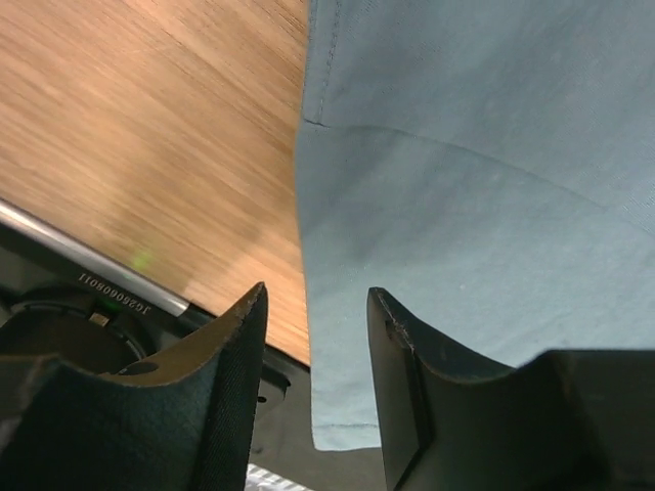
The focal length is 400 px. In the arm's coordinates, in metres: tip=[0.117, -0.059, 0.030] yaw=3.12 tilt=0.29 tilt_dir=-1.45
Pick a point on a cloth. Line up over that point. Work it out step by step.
Cloth: pixel (476, 142)
Going straight down, the gripper lands at: (322, 258)
Offset right in the picture ≈ 0.053 m
Offset up in the picture ≈ 0.052 m
Picture right, in the arm's axes = (cos(yaw), sin(yaw)) = (cos(3.12), sin(3.12)) = (-1.000, 0.022)
Picture up, in the arm's axes = (-sin(yaw), cos(yaw)) = (-0.022, -1.000)
Move = offset right · picture right + offset up · picture up = 0.053 · (-1.000, 0.022) + 0.052 · (-0.022, -1.000) = (-0.054, -0.051) m
New position = tip + move = (0.117, -0.059) + (-0.054, -0.051) = (0.063, -0.110) m
Distance to move = √((-0.054)² + (-0.051)²) = 0.074 m
Lined up before the move (within 0.02 m)? 0.074 ≥ 0.02, so no
